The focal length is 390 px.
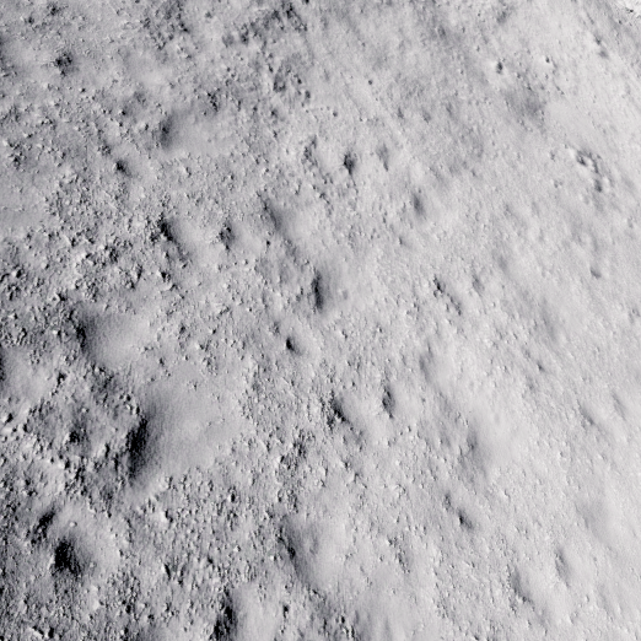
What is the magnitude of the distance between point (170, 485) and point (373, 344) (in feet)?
14.1

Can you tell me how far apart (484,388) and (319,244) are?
14.6ft

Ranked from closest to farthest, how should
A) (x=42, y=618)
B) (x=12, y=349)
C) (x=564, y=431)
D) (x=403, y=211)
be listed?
(x=42, y=618), (x=12, y=349), (x=564, y=431), (x=403, y=211)

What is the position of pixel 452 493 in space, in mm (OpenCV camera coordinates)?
(2257, 2994, 6691)

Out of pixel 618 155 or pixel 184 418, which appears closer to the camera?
pixel 184 418

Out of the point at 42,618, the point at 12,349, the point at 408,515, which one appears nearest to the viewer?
the point at 42,618

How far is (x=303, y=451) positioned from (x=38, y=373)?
371 cm

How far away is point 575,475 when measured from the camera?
7834mm

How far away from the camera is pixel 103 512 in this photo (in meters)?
4.33

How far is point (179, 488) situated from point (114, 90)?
7.12m

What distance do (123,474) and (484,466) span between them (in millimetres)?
6102

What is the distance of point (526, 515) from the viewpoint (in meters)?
7.04

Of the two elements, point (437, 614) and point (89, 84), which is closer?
point (437, 614)

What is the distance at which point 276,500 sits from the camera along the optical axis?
5352 millimetres

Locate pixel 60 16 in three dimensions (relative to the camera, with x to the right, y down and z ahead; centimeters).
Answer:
(-484, -560, 748)

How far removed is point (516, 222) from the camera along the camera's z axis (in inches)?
444

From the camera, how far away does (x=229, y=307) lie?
6.41 metres

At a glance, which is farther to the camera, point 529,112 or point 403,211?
point 529,112

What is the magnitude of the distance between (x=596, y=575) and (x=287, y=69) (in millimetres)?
12752

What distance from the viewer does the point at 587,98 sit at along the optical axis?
56.4 ft

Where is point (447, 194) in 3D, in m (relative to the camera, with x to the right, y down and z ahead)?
(3.28, -3.24, 10.74)

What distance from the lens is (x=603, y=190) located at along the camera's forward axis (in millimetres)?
13700

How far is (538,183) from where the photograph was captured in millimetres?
12604
